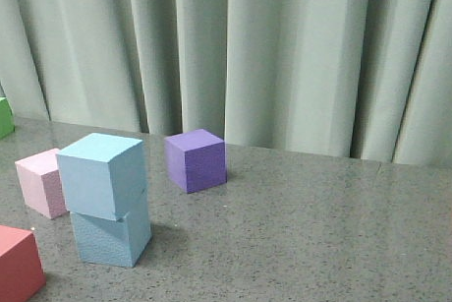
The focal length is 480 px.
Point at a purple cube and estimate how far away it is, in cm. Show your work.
Position in the image: (195, 153)
Opposite edges: (192, 131), (200, 189)
Size in pixels = √((200 - 192)² + (189 - 131)²) = 59 px
Actual size ≈ 8.0 cm
Depth = focal length · actual size / size in pixels = 480 · 8.0 / 59 = 65.1 cm
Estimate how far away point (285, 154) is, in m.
0.723
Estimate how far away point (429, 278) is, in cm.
45.2
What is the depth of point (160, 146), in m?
0.782
